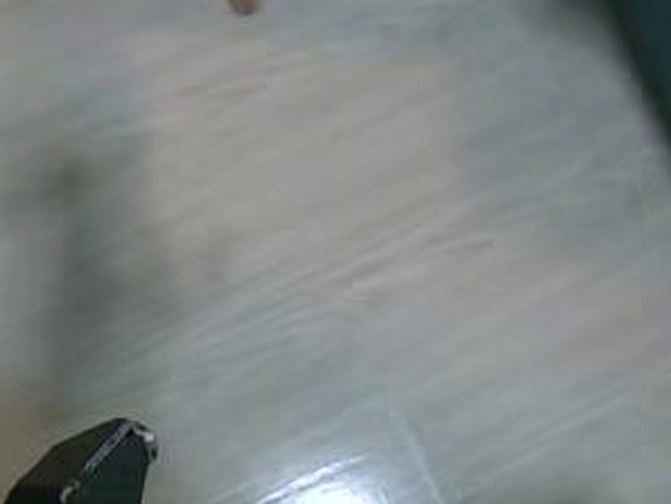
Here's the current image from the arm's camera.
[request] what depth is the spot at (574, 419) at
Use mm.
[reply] approximately 700 millimeters
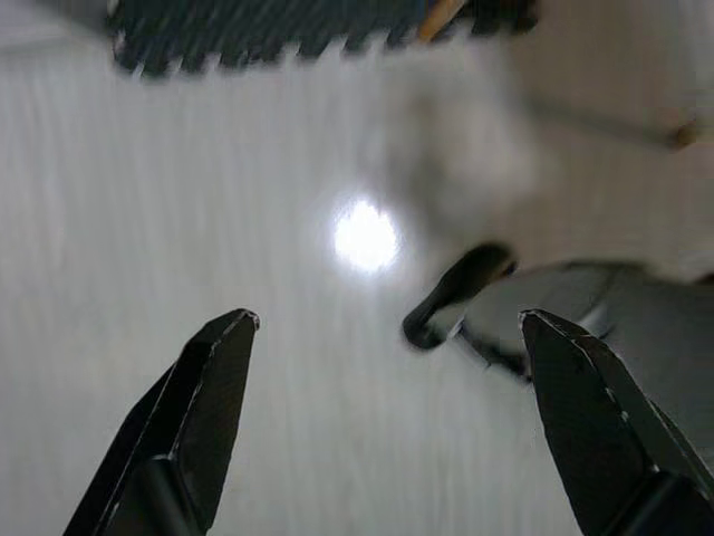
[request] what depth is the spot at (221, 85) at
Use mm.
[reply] approximately 572 millimeters
